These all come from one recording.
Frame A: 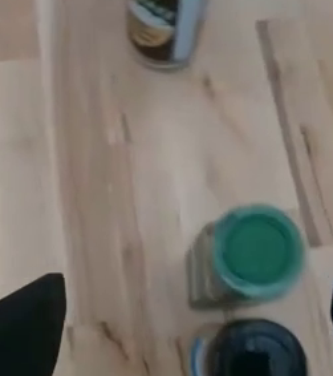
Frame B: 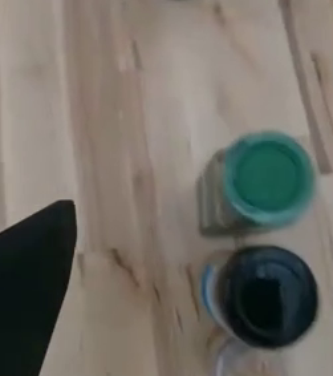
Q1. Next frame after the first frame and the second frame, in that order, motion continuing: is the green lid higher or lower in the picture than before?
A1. higher

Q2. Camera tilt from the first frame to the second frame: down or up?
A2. down

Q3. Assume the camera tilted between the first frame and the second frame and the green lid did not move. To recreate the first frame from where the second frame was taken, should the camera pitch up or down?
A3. up

